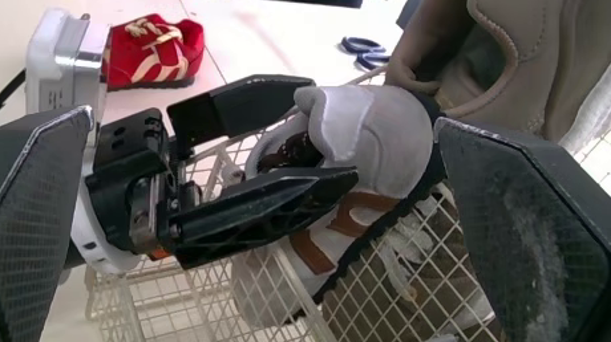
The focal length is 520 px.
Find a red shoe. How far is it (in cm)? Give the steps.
Location: (154, 52)
Edges: (152, 15), (155, 86)
Apparent size = √((155 − 152)² + (86 − 15)²) = 71 px
Physical size ≈ 7.8 cm
Depth = focal length × physical size ÷ apparent size = 520 × 7.8 ÷ 71 = 57.1 cm
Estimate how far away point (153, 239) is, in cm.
20.7
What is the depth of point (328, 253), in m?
0.25
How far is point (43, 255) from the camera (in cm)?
7.8
